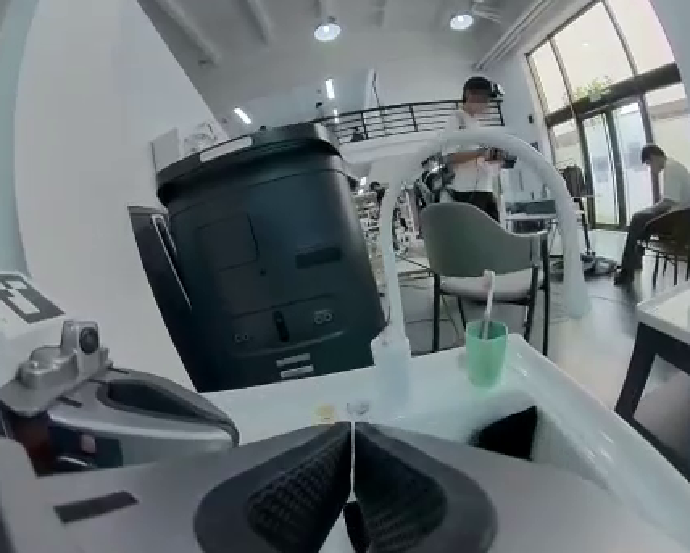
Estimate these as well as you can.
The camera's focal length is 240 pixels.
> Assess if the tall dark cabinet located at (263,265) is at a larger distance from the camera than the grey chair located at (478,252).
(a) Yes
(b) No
b
